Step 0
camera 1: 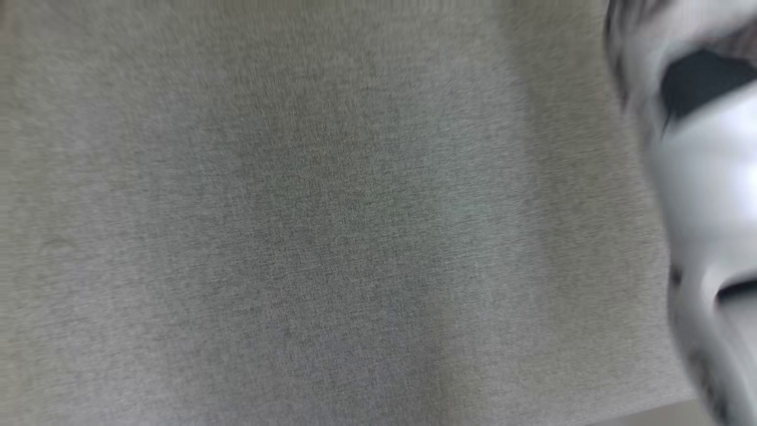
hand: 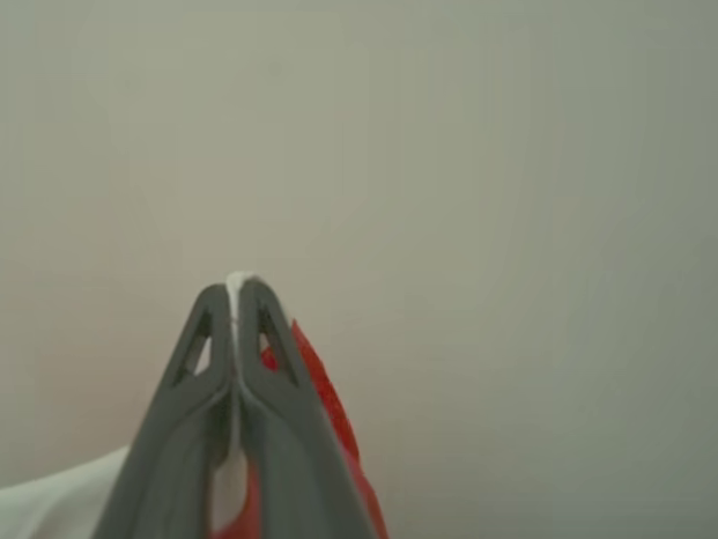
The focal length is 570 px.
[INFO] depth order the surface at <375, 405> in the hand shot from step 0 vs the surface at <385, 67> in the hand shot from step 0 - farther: The surface at <375, 405> in the hand shot from step 0
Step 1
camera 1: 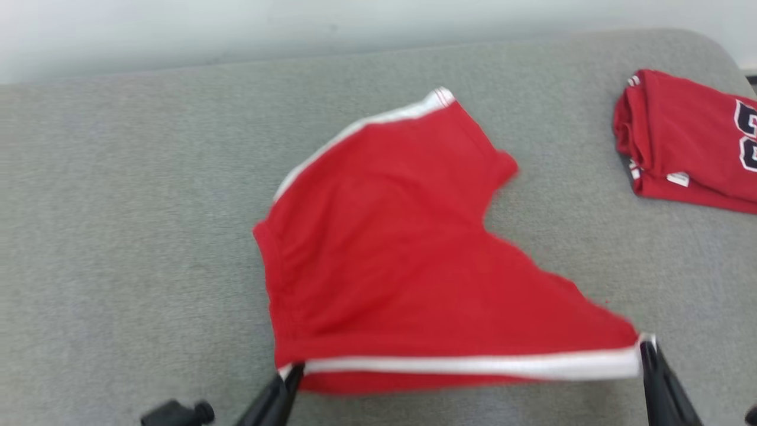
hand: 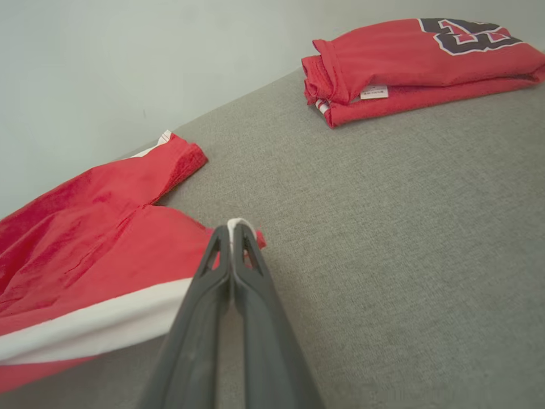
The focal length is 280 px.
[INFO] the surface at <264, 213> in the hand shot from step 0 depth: 0.287 meters
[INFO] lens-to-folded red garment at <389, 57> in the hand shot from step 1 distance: 0.297 meters
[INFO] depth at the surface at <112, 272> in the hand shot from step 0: 0.299 meters
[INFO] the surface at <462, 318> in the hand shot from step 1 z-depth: 0.159 meters
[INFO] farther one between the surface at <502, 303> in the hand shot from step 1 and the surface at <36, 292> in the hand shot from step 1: The surface at <36, 292> in the hand shot from step 1
